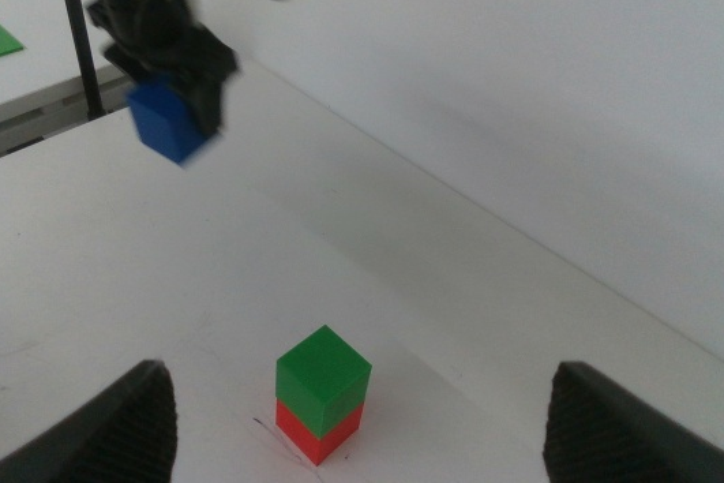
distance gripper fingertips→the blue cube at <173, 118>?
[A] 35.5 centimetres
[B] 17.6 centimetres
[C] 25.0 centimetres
A
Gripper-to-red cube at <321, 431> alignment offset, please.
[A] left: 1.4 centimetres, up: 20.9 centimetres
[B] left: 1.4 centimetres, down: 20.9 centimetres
B
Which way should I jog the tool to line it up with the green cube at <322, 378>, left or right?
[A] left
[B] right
A
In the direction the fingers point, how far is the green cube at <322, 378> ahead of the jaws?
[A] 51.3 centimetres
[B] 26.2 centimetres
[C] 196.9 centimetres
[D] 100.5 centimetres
B
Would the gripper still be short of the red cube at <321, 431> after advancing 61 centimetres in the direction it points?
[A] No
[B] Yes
A
